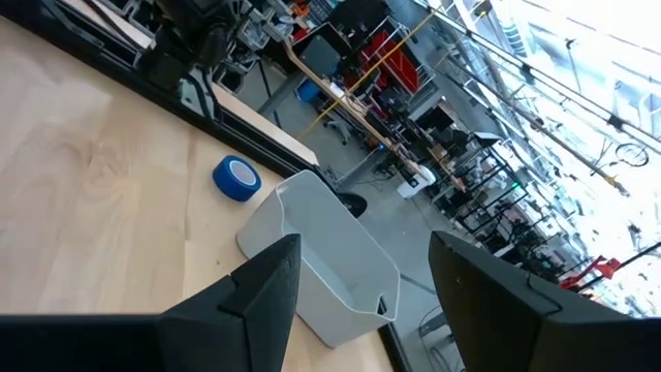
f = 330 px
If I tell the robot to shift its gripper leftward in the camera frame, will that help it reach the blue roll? yes
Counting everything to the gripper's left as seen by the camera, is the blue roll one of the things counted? yes
